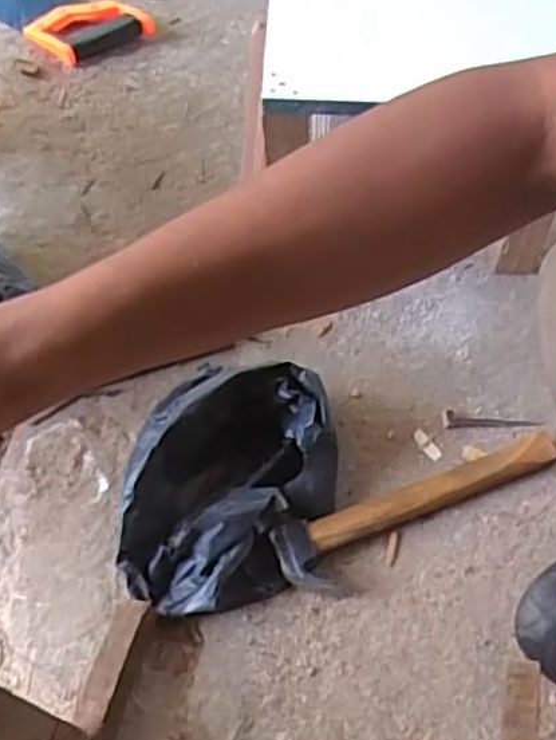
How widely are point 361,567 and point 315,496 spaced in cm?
6.4

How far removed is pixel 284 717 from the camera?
1.812 feet

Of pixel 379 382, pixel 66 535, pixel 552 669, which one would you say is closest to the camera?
pixel 552 669

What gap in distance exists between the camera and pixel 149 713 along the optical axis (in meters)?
0.559

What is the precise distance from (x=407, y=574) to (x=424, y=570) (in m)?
0.013

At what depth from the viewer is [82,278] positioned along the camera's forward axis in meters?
0.286

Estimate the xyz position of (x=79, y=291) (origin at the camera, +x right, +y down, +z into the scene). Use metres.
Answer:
(-0.071, -0.029, 0.283)

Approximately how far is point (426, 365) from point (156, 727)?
364 millimetres

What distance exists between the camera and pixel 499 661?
566 millimetres

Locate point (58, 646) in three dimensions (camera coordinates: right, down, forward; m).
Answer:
(-0.155, 0.196, 0.580)

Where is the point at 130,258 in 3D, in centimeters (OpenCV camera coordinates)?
(-5.5, -4.3, 29.2)

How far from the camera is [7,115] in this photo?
901 millimetres

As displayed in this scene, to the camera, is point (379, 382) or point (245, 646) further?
point (379, 382)

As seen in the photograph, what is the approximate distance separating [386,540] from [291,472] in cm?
9.4

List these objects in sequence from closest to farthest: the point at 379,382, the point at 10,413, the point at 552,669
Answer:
1. the point at 10,413
2. the point at 552,669
3. the point at 379,382

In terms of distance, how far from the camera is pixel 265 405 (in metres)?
0.614

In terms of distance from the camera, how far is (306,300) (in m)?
0.321

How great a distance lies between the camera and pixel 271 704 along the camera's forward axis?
55.7cm

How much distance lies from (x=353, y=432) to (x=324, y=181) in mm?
388

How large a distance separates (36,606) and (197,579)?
12.1cm

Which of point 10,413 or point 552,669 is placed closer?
point 10,413

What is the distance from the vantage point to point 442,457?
0.651 m

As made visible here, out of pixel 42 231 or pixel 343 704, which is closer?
pixel 343 704
